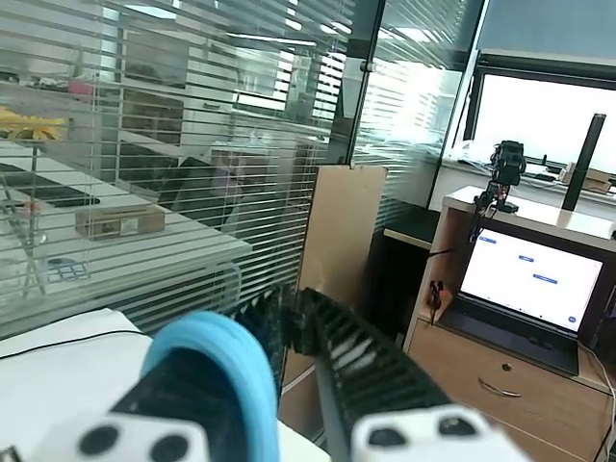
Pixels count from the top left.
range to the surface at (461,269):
4 ft.
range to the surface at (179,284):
3 ft.
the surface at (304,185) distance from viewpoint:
4 ft.
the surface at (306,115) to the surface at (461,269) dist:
2 ft.
